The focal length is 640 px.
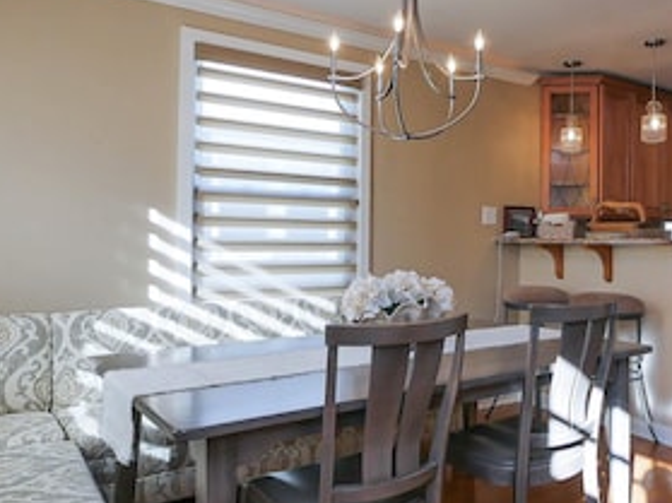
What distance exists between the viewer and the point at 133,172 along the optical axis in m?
3.26

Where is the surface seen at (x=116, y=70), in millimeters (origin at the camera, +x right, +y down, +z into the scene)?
(-978, -842, 3232)

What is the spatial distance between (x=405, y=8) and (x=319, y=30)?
4.98ft

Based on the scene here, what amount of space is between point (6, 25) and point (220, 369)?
1873 millimetres

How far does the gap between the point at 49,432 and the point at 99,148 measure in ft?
4.34

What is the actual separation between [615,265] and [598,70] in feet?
4.91

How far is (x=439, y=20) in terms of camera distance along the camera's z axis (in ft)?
11.5

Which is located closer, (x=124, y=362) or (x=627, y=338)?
(x=124, y=362)

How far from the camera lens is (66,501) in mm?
1862

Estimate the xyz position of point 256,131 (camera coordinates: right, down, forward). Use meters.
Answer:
(-0.38, -0.64, 3.53)

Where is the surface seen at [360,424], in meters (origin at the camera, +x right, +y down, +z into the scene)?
(0.08, 0.48, 1.80)

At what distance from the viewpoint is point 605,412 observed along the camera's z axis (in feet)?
7.79

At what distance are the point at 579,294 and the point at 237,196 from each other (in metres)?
2.10

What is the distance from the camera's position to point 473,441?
7.45 feet

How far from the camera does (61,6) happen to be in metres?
3.13

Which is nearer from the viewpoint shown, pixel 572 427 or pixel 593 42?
pixel 572 427

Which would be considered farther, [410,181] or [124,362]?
[410,181]

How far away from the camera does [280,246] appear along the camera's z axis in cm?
362

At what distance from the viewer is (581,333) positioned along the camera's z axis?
2.02 meters

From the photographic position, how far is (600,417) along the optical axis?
2.11 metres

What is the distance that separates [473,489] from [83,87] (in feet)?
8.44

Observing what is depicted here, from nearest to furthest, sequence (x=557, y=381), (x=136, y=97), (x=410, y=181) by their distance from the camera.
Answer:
(x=557, y=381) < (x=136, y=97) < (x=410, y=181)

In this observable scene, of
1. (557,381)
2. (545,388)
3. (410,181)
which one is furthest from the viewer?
(410,181)
